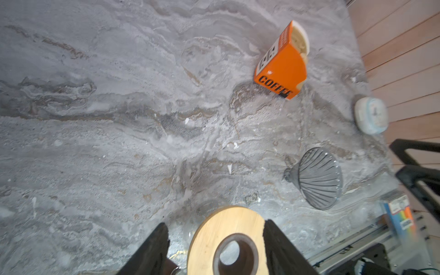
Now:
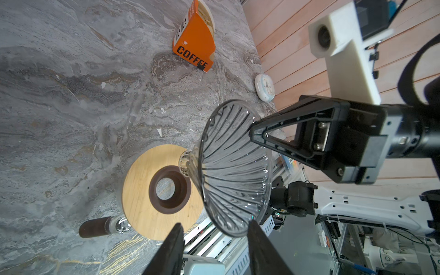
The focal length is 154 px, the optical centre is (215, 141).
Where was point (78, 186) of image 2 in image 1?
[157, 214]
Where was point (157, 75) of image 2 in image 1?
[234, 107]
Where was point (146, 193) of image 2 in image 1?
[210, 262]
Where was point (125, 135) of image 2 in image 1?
[198, 169]
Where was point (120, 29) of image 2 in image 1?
[207, 65]
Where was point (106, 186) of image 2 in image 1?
[177, 217]
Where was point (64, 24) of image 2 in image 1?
[165, 68]
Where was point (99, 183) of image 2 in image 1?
[172, 213]
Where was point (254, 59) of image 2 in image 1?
[357, 76]
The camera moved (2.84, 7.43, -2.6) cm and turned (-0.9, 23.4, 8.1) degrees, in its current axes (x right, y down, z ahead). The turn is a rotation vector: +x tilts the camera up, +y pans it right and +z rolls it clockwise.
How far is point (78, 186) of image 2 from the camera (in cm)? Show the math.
Match in image 1: (157, 214)
Lens distortion: small, but non-square pixels can throw off triangulation
Depth by eye ≈ 24.9 cm
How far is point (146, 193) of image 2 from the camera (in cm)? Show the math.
Match in image 1: (210, 262)
Lens distortion: small, but non-square pixels can throw off triangulation
Depth by eye ≈ 19.8 cm
